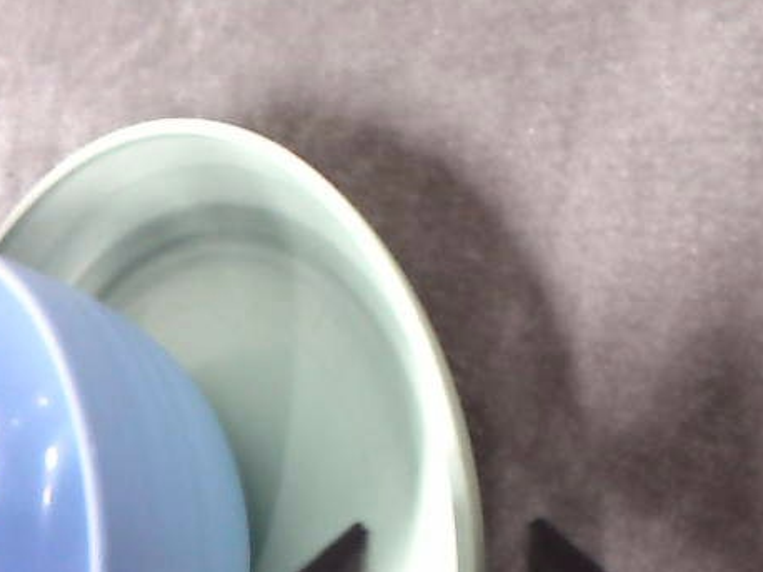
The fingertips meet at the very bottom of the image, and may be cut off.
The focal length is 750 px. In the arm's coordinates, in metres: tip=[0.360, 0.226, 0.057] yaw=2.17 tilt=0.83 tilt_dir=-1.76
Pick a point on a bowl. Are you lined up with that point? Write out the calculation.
Bowl: pixel (30, 501)
Where the gripper would land if lowered vertically: (450, 546)
Gap right in the image ≈ -0.126 m
Gap up in the image ≈ 0.006 m
Image right, in the arm's axes = (cos(yaw), sin(yaw)) = (cos(2.17), sin(2.17)) = (-0.564, 0.826)
Image up, in the arm's axes = (-sin(yaw), cos(yaw)) = (-0.826, -0.564)
Move = gap right × image right + gap up × image up = -0.126 × (-0.564, 0.826) + 0.006 × (-0.826, -0.564) = (0.066, -0.107) m
New position = tip + move = (0.360, 0.226) + (0.066, -0.107) = (0.426, 0.119) m
Length of the move = √(0.066² + (-0.107)²) = 0.126 m
Lined up (within 0.02 m)? 0.126 ≥ 0.02, so no
